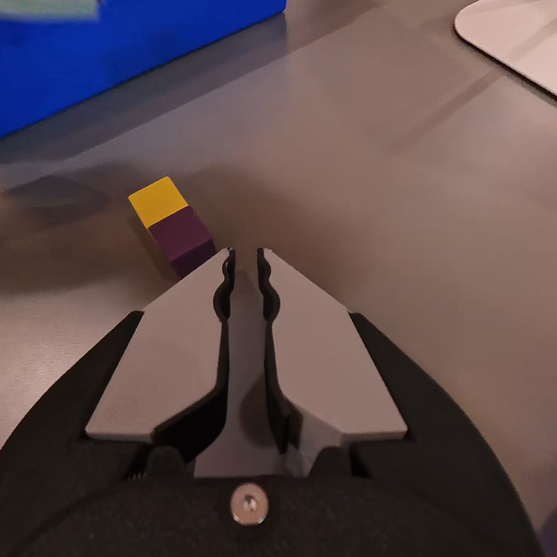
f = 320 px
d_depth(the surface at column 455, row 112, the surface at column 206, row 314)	5 inches
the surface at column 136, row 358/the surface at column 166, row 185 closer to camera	The surface at column 136, row 358
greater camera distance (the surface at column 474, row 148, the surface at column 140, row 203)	The surface at column 474, row 148
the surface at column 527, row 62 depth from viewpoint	10 inches
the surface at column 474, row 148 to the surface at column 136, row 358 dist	9 inches
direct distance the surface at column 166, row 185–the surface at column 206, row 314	4 inches
